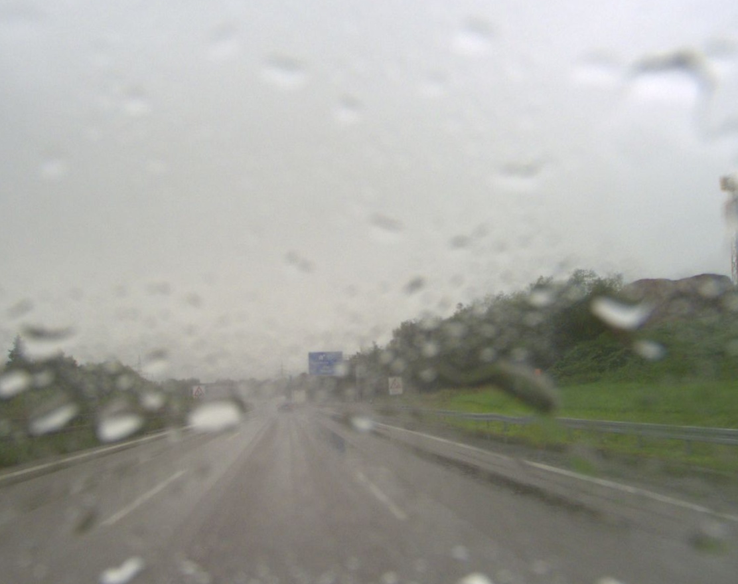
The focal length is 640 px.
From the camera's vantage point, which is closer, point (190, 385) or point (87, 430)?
point (87, 430)

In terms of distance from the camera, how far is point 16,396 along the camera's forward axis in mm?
18448

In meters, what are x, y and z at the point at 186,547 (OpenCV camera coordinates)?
(-1.87, 2.57, 6.10)

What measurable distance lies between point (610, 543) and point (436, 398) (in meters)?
53.9

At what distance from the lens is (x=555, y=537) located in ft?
22.4

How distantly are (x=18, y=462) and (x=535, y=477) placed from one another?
12.5 metres

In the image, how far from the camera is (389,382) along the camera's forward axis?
6001 centimetres

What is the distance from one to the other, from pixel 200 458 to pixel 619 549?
5962cm

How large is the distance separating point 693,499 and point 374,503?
51.2 metres

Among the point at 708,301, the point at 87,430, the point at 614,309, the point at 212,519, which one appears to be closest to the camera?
the point at 212,519

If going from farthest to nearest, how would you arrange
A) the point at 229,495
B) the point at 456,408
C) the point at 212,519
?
the point at 456,408 > the point at 229,495 > the point at 212,519

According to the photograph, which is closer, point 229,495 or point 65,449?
point 229,495

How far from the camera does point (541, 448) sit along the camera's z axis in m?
23.0

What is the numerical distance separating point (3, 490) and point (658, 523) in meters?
10.0

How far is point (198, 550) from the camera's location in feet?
19.8

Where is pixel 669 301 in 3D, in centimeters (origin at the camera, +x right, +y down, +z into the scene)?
(3040, 158, 7215)

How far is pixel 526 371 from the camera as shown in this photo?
72914 millimetres

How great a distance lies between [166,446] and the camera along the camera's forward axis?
5998cm

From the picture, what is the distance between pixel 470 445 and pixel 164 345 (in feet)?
159

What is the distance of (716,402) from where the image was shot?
74.9ft

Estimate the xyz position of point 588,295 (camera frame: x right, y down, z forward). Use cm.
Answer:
(2021, 80, 6519)

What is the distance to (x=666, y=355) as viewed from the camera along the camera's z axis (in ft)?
167

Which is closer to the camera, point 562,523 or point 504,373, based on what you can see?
point 562,523
